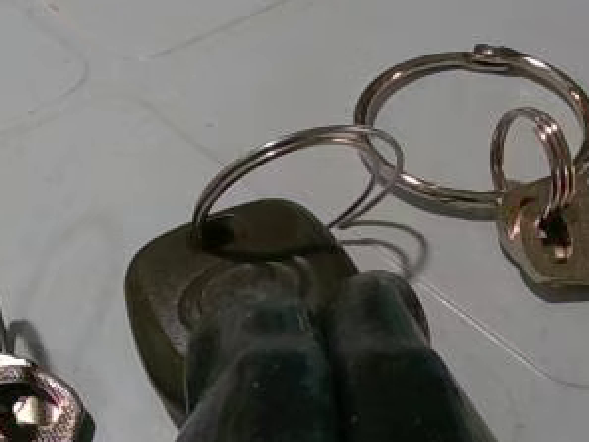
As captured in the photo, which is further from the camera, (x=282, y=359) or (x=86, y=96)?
(x=86, y=96)

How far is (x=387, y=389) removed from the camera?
0.07m

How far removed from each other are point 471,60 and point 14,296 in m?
0.09

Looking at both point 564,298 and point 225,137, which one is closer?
point 564,298

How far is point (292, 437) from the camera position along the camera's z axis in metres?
0.06

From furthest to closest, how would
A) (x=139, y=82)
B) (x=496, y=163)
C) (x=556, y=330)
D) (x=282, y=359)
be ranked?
(x=139, y=82)
(x=496, y=163)
(x=556, y=330)
(x=282, y=359)

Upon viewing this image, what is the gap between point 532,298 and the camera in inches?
4.70

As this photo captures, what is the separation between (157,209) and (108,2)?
0.07 metres

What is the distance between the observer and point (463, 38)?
16.2 centimetres

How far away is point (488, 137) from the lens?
142 millimetres

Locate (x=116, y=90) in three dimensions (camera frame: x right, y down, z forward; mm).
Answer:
(-35, -25, 158)

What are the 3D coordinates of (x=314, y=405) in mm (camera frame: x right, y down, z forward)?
(2, 16, 69)

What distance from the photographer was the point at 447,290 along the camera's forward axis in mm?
121

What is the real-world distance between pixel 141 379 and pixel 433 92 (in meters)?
0.08

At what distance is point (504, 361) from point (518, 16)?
0.08m

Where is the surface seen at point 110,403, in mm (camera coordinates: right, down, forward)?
(-26, 26, 110)

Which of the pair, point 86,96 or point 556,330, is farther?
point 86,96

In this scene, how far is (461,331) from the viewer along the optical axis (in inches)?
4.55

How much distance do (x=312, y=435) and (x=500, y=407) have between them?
5.0 cm

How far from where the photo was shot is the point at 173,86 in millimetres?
158

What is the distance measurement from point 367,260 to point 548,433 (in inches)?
1.46

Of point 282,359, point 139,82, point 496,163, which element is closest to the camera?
point 282,359

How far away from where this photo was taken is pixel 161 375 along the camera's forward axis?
10.7 centimetres
